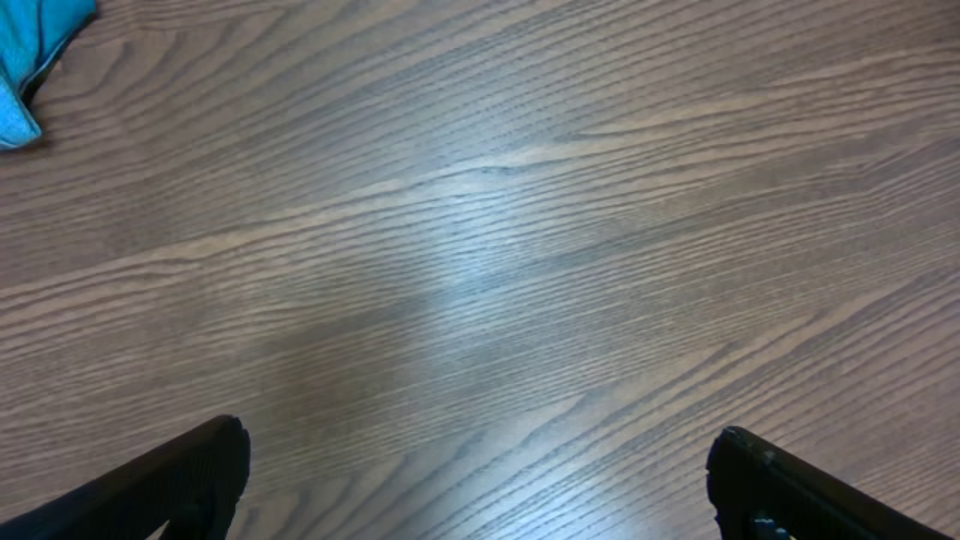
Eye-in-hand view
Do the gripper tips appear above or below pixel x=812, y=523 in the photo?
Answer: above
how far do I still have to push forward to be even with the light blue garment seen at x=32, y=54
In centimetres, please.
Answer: 21.7 cm
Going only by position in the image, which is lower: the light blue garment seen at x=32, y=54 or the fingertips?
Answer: the fingertips
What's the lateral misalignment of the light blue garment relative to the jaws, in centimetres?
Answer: left 24.4 cm
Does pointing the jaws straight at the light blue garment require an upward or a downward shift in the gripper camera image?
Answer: up
